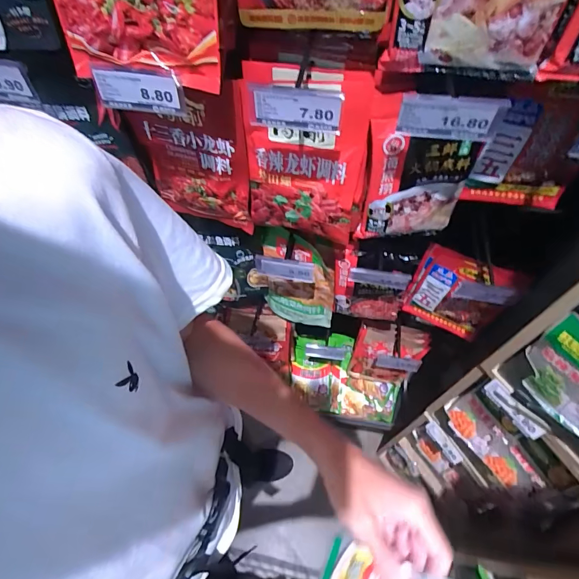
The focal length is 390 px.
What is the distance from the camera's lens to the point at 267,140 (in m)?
0.520

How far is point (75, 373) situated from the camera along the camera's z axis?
22.0 cm

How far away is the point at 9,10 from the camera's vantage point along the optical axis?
389 millimetres

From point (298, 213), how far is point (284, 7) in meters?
0.261

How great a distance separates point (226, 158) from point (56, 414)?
1.380 ft

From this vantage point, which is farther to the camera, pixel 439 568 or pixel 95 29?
pixel 95 29

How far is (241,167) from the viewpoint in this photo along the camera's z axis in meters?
0.561

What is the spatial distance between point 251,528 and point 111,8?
54.02 inches

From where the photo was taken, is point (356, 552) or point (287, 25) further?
point (287, 25)

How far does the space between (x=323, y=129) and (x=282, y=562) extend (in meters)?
1.285

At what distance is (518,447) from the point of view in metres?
0.716

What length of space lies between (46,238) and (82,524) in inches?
7.09

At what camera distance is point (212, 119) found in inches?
19.77

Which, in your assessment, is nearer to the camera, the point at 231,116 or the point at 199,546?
the point at 199,546

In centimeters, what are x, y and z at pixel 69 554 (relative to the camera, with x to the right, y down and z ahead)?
(-13.8, 16.7, 24.4)

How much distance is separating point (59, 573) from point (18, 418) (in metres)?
0.120

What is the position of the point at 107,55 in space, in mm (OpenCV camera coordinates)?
(-196, -251, 415)

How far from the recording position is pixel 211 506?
1.387 feet

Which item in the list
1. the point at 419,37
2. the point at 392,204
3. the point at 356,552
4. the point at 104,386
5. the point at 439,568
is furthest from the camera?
the point at 392,204

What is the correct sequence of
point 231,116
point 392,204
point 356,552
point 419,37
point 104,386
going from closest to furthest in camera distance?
1. point 104,386
2. point 356,552
3. point 419,37
4. point 231,116
5. point 392,204

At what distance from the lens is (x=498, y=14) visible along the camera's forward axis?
0.340 m

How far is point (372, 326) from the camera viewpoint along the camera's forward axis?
3.404ft

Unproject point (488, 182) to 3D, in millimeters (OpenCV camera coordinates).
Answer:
(316, -170, 613)
